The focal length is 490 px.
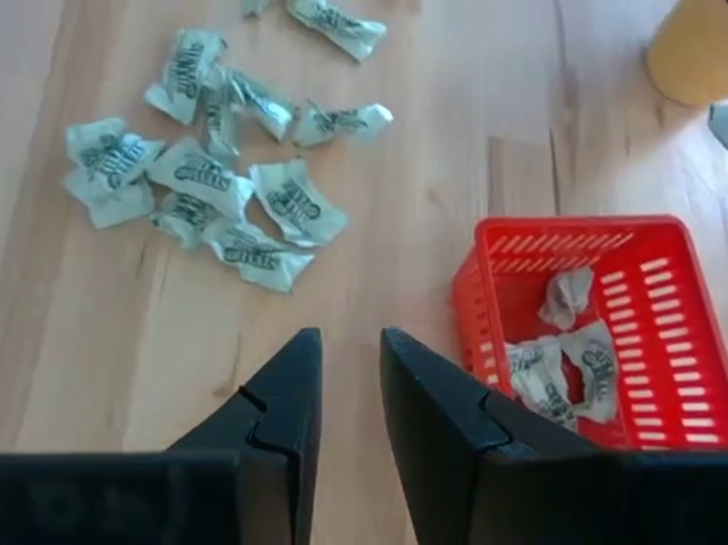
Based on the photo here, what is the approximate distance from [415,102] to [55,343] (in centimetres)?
23.6

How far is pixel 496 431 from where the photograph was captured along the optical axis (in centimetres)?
6.6

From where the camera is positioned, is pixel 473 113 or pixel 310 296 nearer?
pixel 310 296

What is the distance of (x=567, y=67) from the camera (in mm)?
343

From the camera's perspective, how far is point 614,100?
1.132ft

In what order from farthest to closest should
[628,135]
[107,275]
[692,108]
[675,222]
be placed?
[692,108] → [628,135] → [675,222] → [107,275]

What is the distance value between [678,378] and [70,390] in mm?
285

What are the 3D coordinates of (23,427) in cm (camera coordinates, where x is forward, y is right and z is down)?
(19.9, -14.7, 6.7)

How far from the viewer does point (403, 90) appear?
0.302m

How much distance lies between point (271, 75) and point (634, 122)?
0.789ft

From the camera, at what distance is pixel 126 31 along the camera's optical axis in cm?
26.3

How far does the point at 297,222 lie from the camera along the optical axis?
10.01 inches

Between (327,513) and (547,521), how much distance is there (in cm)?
19.8

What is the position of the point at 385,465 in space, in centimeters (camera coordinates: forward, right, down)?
(23.8, 1.0, 9.2)

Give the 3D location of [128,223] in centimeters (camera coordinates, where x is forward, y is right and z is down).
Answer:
(23.5, -11.7, -2.4)

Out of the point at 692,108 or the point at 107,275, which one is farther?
the point at 692,108

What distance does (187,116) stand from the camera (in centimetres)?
25.4

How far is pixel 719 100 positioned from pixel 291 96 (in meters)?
0.289

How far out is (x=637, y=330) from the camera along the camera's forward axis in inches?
10.67

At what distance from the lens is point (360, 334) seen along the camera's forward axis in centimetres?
25.3

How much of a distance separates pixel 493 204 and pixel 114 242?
20.8cm

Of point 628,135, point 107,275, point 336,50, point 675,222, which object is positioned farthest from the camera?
point 628,135

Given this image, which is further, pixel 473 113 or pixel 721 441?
pixel 473 113
